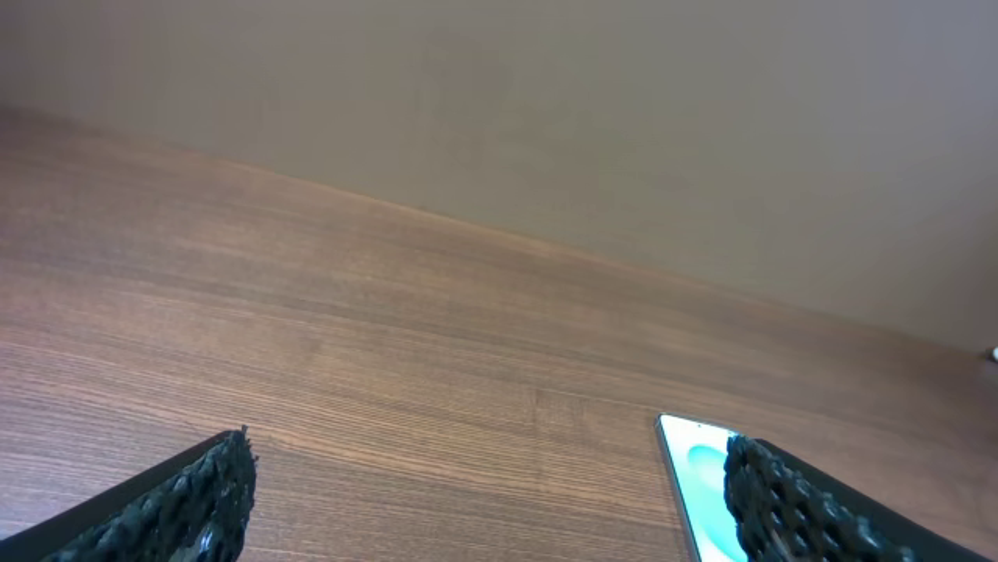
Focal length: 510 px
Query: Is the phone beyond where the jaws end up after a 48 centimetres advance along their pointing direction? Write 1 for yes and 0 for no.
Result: 0
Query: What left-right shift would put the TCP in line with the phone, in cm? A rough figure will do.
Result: right: 15
